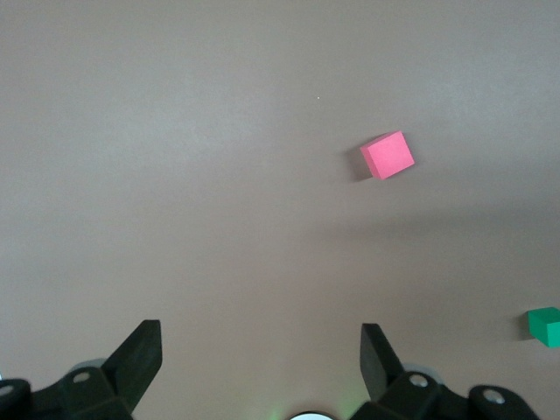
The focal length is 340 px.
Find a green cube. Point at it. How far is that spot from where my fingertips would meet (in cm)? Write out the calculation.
Where the fingertips would meet: at (261, 342), depth ≈ 16.4 cm
Green cube: at (543, 319), depth ≈ 62.8 cm
Forward = object depth - fingertip depth = 62.8 - 16.4 = 46.4 cm
Right of the fingertips ≈ 49.8 cm
Down from the fingertips ≈ 13.6 cm
Total distance = sqrt(forward^2 + right^2 + down^2) = sqrt(46.4^2 + 49.8^2 + 13.6^2) = 69.4 cm
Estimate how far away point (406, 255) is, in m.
0.643
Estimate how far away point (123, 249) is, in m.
0.659
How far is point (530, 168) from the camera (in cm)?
60.4
